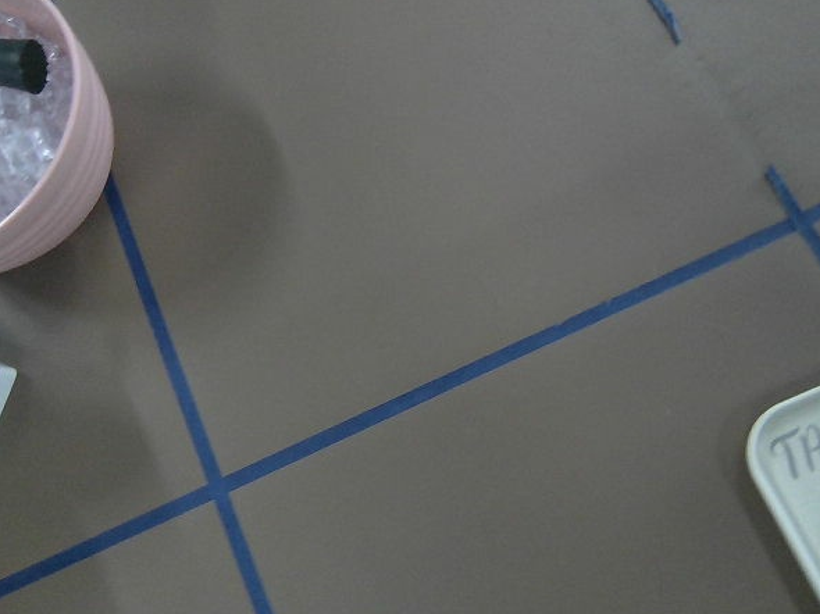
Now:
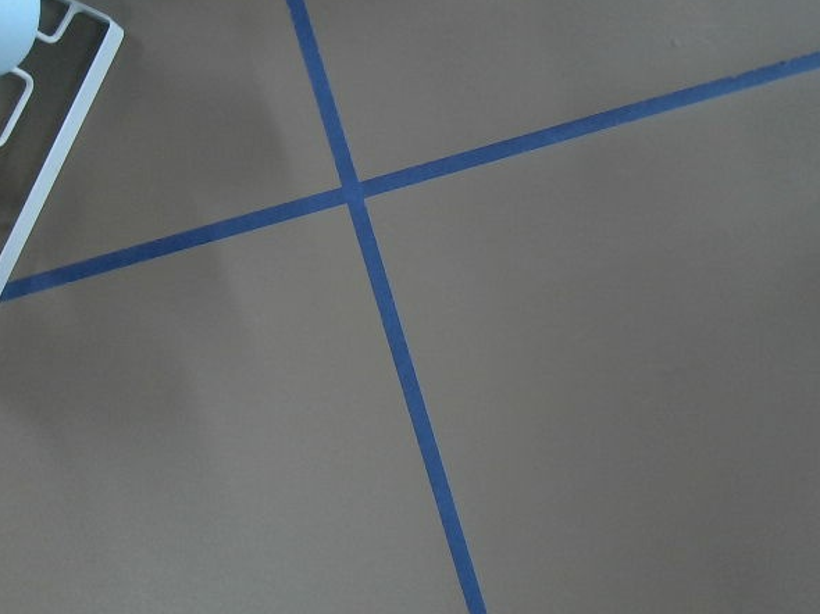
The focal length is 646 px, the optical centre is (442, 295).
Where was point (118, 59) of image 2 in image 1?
[13, 395]
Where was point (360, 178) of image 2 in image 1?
[224, 473]
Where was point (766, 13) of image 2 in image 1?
[580, 260]
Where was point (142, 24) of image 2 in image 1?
[31, 362]
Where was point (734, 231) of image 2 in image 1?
[586, 474]
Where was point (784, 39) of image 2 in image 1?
[602, 281]
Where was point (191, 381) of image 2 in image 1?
out of view
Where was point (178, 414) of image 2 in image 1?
out of view
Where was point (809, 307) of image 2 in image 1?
[679, 543]
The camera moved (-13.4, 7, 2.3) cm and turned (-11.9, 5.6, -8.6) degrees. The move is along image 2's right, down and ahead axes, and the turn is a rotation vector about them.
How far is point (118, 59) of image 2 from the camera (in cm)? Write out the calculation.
Match in image 1: (13, 395)
Lens distortion: small
Corrected for the turn = (13, 395) rotated by (11.9, -5.6, 8.6) degrees = (-85, 188)
Shift in x = -85 - 118 = -203 px
Pixels from centre = -85 - 442 = -527 px
Depth = (focal length * move right - pixels from centre * move ahead) / shift = (646 * (-13.4) - (-527) * 2.3) / (-203) = (-8656.4 - (-1212.1)) / (-203) = -7444.3 / (-203) = 36.7 cm
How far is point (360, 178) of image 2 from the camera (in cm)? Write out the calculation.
Match in image 1: (224, 473)
Lens distortion: small
Corrected for the turn = (224, 473) rotated by (11.9, -5.6, 8.6) degrees = (144, 300)
Shift in x = 144 - 360 = -216 px
Pixels from centre = 144 - 442 = -298 px
Depth = (focal length * move right - pixels from centre * move ahead) / shift = (646 * (-13.4) - (-298) * 2.3) / (-216) = (-8656.4 - (-685.4)) / (-216) = -7971 / (-216) = 36.9 cm
